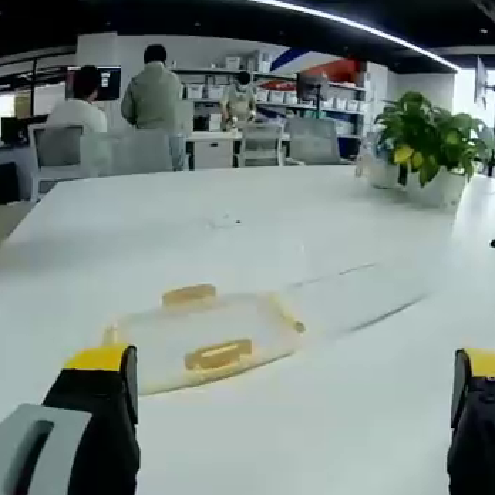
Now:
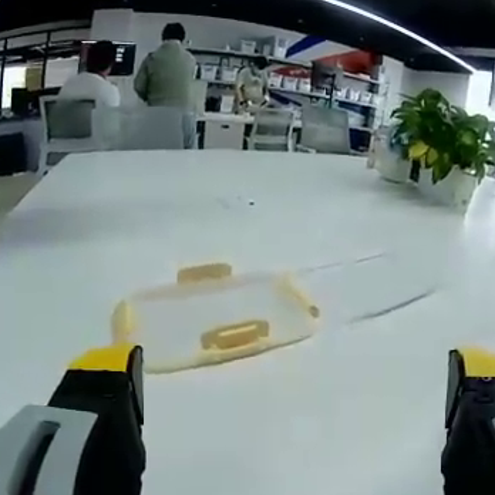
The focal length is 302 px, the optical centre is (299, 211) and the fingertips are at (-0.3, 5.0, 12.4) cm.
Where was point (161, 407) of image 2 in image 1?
[151, 428]
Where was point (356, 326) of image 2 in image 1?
[343, 338]
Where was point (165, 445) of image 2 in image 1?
[158, 465]
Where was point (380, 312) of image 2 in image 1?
[368, 322]
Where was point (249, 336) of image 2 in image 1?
[231, 355]
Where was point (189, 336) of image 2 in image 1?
[174, 357]
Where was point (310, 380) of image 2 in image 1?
[295, 395]
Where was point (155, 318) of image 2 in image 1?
[142, 341]
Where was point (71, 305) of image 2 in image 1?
[63, 330]
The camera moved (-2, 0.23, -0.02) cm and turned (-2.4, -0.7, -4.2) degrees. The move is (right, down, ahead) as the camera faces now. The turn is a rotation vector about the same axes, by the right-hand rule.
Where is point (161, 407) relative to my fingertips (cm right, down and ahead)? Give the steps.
Same point in image 1: (151, 428)
Lens distortion: too large to triangulate
Depth by eye ≈ 17.1 cm
Right of the camera ≈ -10.2 cm
Down from the camera ≈ 14.5 cm
From the fingertips = (right, down, depth) − fingertips = (-10.2, 14.5, 17.1) − (-0.3, 5.0, 12.4) = (-9.9, 9.5, 4.7) cm
Between the fingers? no
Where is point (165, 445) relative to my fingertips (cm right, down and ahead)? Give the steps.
Same point in image 1: (158, 465)
Lens distortion: too large to triangulate
Depth by eye ≈ 14.2 cm
Right of the camera ≈ -9.0 cm
Down from the camera ≈ 15.8 cm
From the fingertips = (right, down, depth) − fingertips = (-9.0, 15.8, 14.2) − (-0.3, 5.0, 12.4) = (-8.7, 10.8, 1.8) cm
Between the fingers? no
